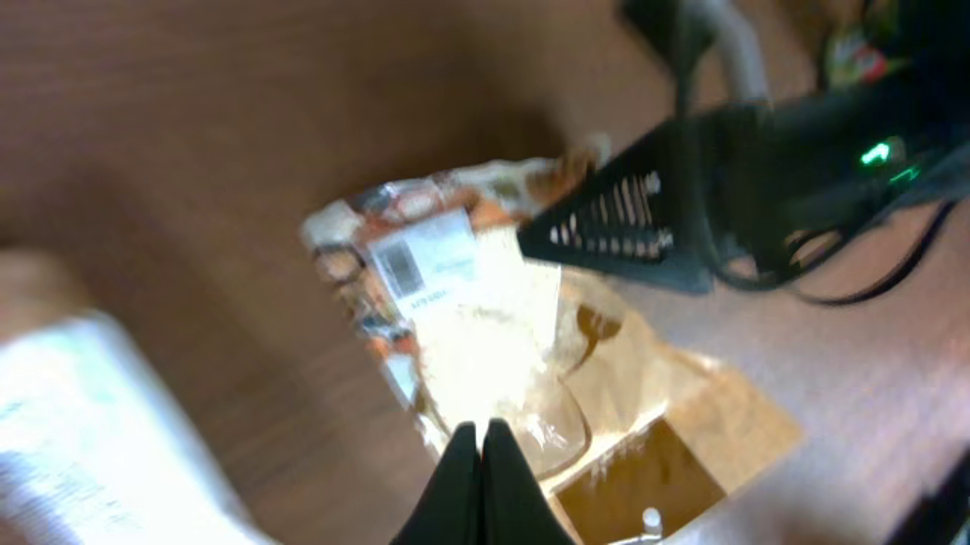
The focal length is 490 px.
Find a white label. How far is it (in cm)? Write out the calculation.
Position in the image: (422, 256)
Endpoints: (386, 282), (475, 241)
Span in pixels = sqrt((475 - 386)^2 + (282 - 241)^2) = 98 px
True span: about 4.4 cm
Distance from the camera = focal length * true span / span in pixels = 490 * 4.4 / 98 = 22.0 cm
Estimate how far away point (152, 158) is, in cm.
20.0
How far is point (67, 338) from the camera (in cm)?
16.0
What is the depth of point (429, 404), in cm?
23.1
